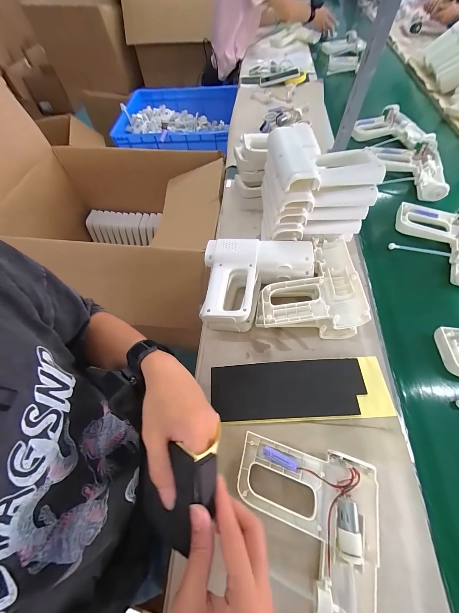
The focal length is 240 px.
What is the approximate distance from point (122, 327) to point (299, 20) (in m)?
1.818

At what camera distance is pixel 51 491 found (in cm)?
24.6

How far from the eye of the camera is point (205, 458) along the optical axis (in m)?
0.225

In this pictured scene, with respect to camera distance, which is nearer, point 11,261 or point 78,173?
point 11,261

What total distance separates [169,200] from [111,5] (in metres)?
1.423

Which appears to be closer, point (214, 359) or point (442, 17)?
point (214, 359)

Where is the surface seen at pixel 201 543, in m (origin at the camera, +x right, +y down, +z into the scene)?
(-0.023, 0.198, 0.200)

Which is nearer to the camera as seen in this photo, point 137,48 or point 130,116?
point 130,116

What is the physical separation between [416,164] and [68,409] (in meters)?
0.969

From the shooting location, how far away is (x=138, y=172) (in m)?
0.902

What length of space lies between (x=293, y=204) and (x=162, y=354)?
1.187ft

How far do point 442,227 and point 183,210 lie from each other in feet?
2.824

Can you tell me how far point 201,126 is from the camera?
3.516 ft

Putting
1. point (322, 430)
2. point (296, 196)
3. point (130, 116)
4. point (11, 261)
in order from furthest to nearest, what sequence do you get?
1. point (130, 116)
2. point (296, 196)
3. point (322, 430)
4. point (11, 261)

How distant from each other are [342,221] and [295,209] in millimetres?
105

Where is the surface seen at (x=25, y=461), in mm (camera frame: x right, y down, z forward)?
(-187, 142, 218)

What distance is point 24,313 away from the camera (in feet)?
0.776

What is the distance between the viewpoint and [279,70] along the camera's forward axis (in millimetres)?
1090

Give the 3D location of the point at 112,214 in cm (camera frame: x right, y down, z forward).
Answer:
(-52.4, -41.1, 106.5)

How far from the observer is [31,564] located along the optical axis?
22.2 centimetres

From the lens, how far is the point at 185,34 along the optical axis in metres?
1.495

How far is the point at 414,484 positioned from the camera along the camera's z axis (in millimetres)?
343

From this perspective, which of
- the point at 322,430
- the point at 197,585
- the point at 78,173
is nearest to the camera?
the point at 197,585
